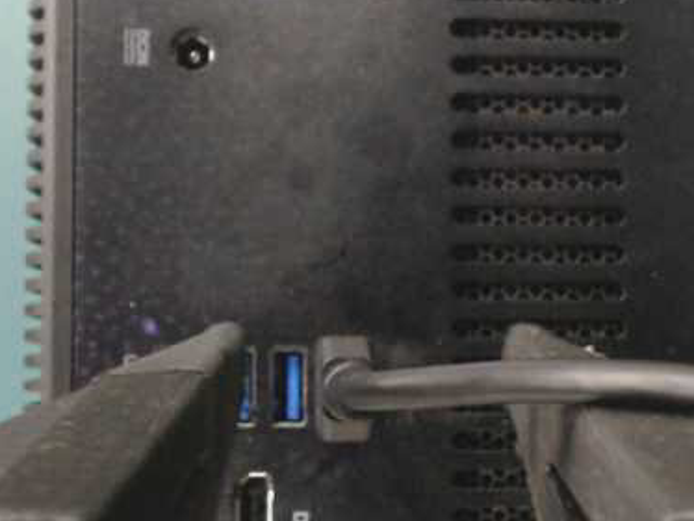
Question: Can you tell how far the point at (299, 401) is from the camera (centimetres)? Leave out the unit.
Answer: 19.9

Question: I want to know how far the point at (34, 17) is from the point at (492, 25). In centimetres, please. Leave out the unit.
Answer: 7.6

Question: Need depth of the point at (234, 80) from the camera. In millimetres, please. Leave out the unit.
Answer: 203

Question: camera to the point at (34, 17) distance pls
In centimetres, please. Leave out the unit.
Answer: 20.4

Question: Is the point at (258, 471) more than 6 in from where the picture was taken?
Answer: yes

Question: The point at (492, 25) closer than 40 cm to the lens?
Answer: yes

